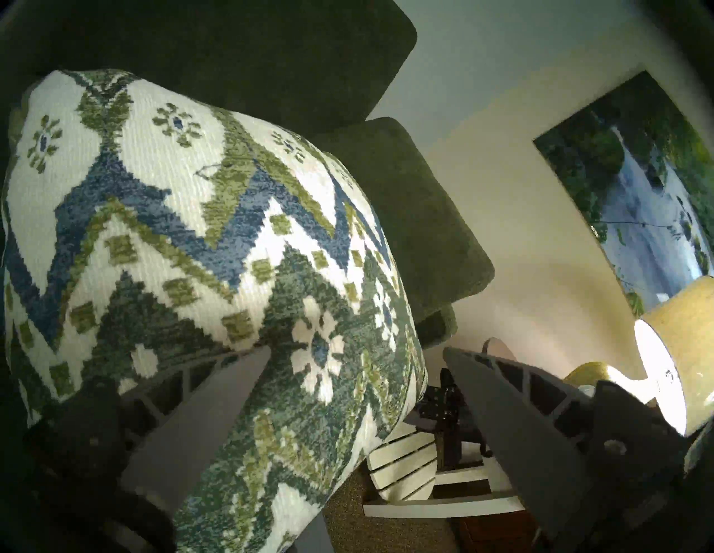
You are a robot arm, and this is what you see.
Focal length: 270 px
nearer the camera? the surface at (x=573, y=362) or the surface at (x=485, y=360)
surface at (x=485, y=360)
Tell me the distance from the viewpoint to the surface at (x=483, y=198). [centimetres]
141.8
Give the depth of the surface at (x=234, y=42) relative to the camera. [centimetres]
39.4
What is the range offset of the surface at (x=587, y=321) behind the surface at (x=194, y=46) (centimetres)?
74.0
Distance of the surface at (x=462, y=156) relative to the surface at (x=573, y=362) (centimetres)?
122.1
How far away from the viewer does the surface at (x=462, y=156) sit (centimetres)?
148.6
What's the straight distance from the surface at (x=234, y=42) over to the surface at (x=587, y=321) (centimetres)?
157.7
